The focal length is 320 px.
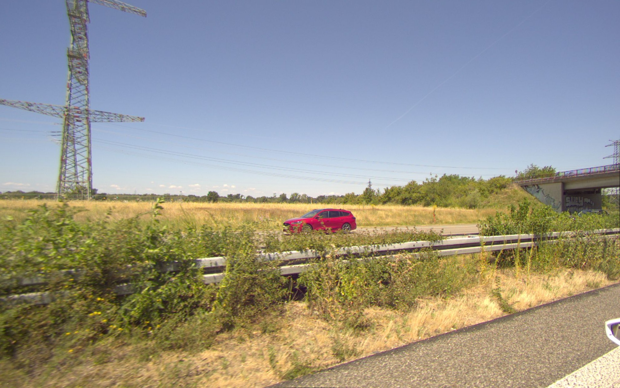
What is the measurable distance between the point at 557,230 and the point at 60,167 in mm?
95921

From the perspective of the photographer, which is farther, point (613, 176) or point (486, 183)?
point (486, 183)

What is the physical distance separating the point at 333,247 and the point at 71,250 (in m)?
3.14

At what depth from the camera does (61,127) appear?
76957mm

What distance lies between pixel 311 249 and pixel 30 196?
32063 millimetres

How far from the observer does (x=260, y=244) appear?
4.10 meters

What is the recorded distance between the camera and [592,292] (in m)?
5.27

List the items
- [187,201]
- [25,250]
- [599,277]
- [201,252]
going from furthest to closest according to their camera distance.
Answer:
1. [187,201]
2. [599,277]
3. [201,252]
4. [25,250]

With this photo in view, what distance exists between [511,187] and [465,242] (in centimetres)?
6435

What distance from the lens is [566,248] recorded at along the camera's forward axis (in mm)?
7567

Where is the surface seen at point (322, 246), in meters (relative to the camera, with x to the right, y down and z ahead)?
(0.13, 0.59, 3.87)

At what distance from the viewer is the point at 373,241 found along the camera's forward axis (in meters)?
5.08

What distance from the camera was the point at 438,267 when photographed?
5088 mm

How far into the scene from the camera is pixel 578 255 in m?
7.26

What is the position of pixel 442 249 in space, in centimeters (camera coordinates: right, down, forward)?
(243, 96, 594)

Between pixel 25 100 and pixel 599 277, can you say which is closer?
pixel 599 277

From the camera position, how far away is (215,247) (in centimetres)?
386

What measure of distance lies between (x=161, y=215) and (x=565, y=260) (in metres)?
22.2

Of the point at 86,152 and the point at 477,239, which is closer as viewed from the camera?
the point at 477,239

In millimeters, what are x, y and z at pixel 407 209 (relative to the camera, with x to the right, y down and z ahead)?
(11447, 1468, 38387)

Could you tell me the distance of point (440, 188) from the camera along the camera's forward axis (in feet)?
237

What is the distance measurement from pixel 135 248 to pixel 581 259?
30.4 feet

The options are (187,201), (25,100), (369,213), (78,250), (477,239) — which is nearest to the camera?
(78,250)
